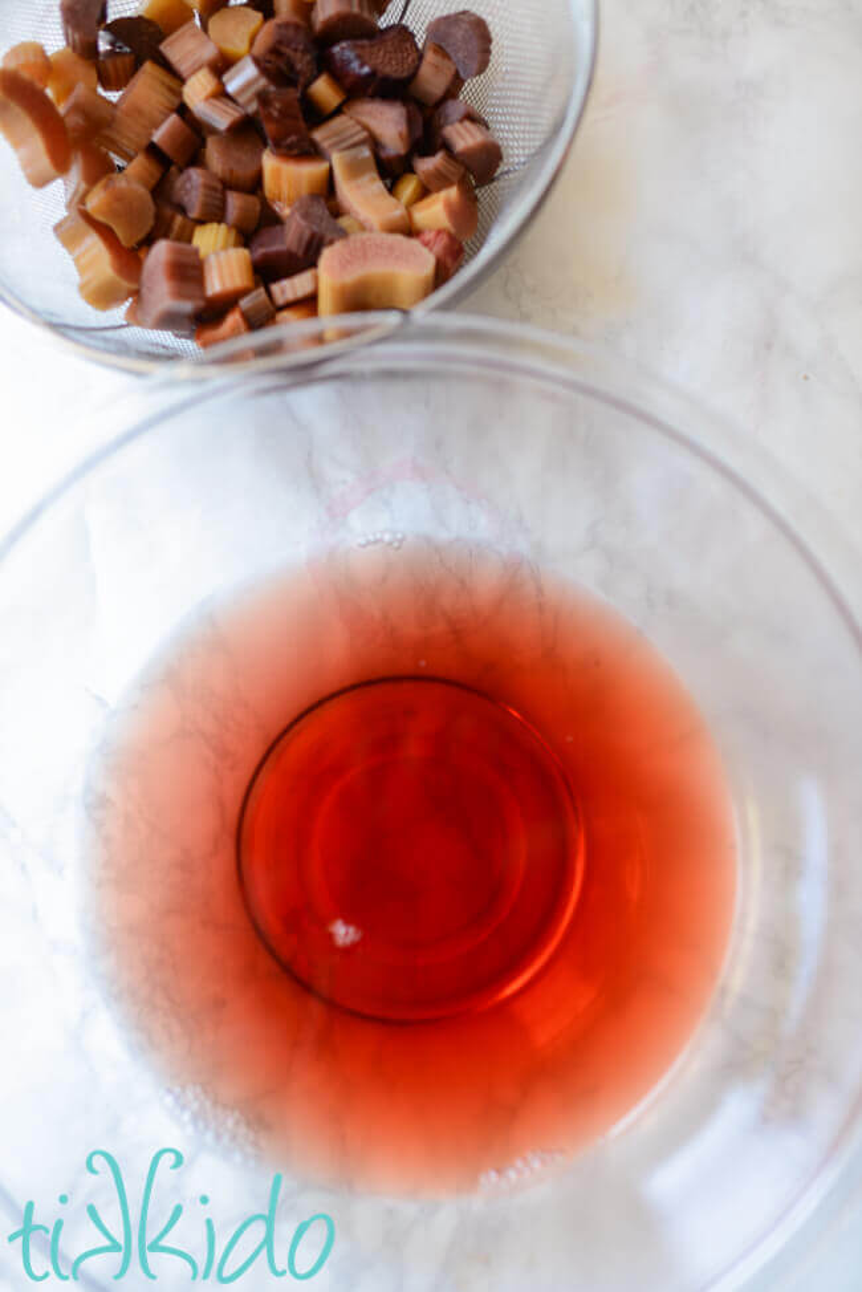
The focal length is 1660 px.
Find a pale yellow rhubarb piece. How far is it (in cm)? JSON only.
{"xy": [374, 273], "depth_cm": 38.1}
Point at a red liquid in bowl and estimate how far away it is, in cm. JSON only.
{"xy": [415, 870], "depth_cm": 41.3}
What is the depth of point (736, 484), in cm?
36.4
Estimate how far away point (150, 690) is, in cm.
39.5
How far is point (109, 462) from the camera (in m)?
0.369
